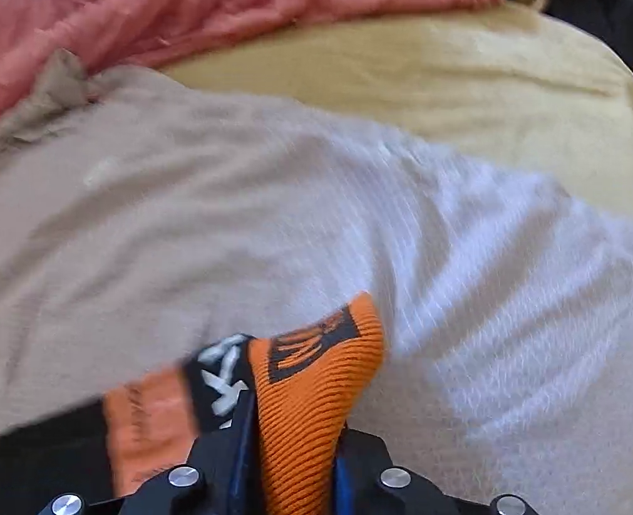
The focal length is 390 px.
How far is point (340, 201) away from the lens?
0.650ft

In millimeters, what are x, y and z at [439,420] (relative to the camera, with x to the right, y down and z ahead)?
(45, 56, 123)

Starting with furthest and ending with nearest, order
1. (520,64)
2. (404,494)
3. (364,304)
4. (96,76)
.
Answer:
(96,76)
(520,64)
(364,304)
(404,494)

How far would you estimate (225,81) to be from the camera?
1.144 ft

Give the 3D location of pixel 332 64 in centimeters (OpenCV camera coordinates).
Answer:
(1.9, -19.2, 34.8)

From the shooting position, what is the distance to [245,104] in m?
0.276

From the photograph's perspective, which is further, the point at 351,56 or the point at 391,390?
the point at 351,56

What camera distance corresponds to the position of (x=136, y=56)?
0.408 meters

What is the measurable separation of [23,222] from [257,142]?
19.0 centimetres

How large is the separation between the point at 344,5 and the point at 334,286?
470 mm

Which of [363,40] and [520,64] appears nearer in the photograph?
[520,64]

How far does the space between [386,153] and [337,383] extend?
0.153 metres

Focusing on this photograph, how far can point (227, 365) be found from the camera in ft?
0.449

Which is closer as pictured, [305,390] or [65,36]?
[305,390]

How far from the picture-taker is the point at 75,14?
1.219 ft

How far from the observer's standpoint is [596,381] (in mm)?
119

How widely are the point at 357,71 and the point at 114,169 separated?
230 millimetres

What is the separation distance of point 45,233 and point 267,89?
0.722 feet

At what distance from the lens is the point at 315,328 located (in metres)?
0.126

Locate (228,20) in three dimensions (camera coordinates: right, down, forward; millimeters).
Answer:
(-108, -322, 435)

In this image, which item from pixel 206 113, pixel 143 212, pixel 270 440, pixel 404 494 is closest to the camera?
pixel 404 494

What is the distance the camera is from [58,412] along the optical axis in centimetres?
13.6

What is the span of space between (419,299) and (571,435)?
0.280 ft
